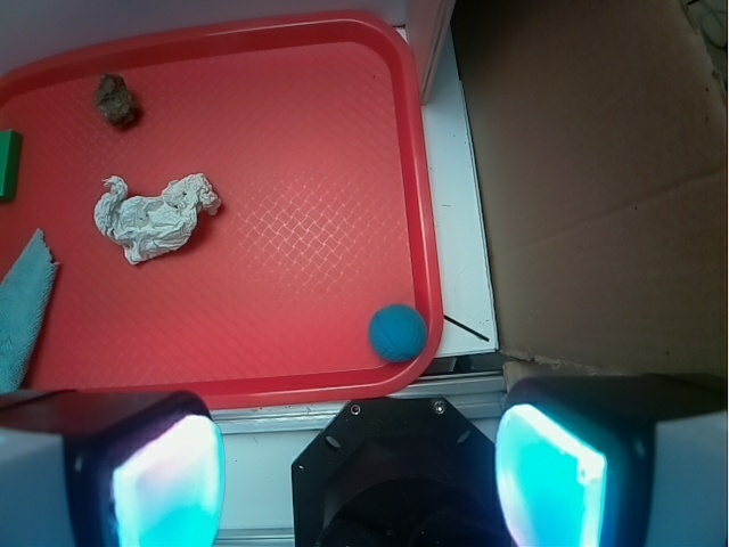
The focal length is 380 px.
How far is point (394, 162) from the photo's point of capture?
12.01 inches

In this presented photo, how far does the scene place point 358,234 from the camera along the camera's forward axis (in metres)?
0.30

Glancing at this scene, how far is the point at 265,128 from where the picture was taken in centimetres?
30.8

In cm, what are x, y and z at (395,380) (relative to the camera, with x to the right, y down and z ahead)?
(3.7, 7.5, 27.9)

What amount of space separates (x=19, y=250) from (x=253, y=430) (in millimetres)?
253

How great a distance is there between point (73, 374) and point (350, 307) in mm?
233

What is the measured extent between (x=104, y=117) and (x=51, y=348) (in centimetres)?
20.1

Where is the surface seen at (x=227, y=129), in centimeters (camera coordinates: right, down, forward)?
(-9.9, -12.5, 30.8)

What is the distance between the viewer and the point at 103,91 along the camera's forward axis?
289mm

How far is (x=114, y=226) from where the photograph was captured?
28.4 centimetres

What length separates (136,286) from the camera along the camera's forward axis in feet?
0.98

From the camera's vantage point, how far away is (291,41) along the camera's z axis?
312 millimetres

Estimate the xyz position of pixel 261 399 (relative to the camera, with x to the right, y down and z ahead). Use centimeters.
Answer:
(-6.4, 9.0, 28.0)

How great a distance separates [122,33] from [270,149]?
0.17 meters

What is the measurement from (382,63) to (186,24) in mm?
175

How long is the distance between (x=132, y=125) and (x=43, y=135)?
8.8 centimetres

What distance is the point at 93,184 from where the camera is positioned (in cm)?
30.6

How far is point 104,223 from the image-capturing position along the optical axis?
0.920ft
